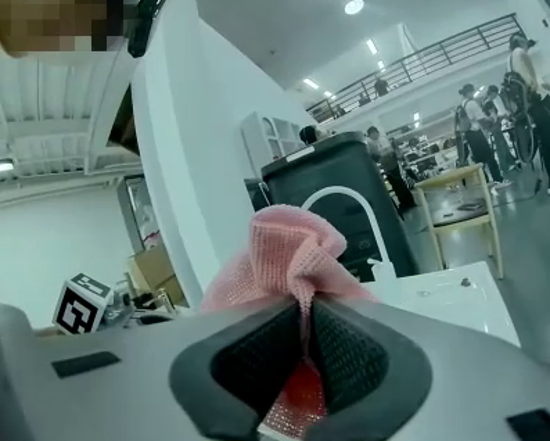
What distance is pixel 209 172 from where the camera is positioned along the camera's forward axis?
0.754m

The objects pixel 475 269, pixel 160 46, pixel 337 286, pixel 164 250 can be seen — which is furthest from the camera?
pixel 164 250

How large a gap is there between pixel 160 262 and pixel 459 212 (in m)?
2.073

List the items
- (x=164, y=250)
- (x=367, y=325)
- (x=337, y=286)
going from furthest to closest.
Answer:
1. (x=164, y=250)
2. (x=337, y=286)
3. (x=367, y=325)

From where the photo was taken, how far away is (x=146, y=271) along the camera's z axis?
1.460m

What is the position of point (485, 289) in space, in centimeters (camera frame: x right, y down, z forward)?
(46.6, 18.0, 33.0)

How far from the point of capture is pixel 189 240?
0.808 m

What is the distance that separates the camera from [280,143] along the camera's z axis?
238.7 cm

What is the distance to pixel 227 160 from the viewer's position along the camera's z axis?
0.819m

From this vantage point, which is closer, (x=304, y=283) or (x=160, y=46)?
(x=304, y=283)

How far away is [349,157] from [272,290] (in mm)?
819

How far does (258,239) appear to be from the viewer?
0.374 feet

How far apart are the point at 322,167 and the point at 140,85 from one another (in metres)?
1.681

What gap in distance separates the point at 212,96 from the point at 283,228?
3.034 ft

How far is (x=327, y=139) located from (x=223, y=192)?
1.521ft

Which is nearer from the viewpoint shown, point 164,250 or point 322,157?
point 322,157

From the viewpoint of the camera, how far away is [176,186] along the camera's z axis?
2.522 ft

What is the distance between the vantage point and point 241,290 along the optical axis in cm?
11.9

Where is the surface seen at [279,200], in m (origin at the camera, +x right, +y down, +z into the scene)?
(0.019, -0.095, 0.998)

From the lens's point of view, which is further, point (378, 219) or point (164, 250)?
point (164, 250)

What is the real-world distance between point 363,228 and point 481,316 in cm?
56.7

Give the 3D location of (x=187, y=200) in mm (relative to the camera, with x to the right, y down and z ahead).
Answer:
(-314, -66, 739)

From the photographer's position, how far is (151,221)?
6.954 ft
